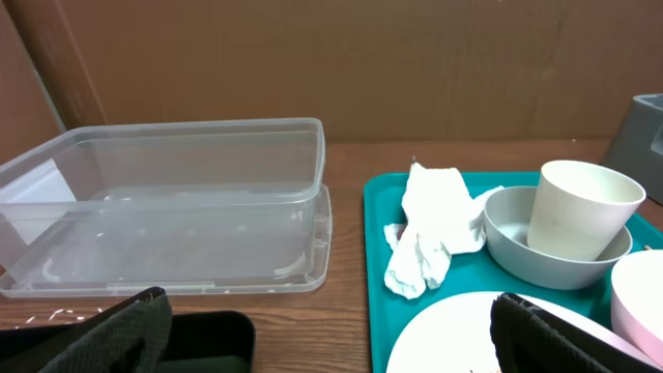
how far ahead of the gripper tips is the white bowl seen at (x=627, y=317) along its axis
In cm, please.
approximately 9.9 cm
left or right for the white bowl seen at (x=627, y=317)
right
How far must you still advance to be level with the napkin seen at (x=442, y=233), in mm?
approximately 203 mm
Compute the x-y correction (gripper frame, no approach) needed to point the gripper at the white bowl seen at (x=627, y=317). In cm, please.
right by 20.7 cm, down by 11.2 cm
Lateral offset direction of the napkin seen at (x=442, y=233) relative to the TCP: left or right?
right
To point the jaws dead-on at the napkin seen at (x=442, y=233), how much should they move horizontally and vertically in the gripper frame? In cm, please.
right by 10.7 cm, down by 11.1 cm
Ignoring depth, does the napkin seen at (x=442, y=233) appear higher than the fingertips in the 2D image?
yes
